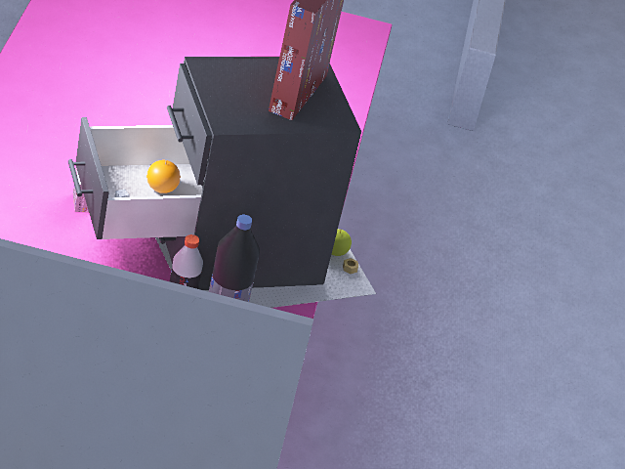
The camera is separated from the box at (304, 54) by 12.5ft.
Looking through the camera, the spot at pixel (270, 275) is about 13.6ft away.
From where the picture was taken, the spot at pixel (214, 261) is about 13.4ft away.
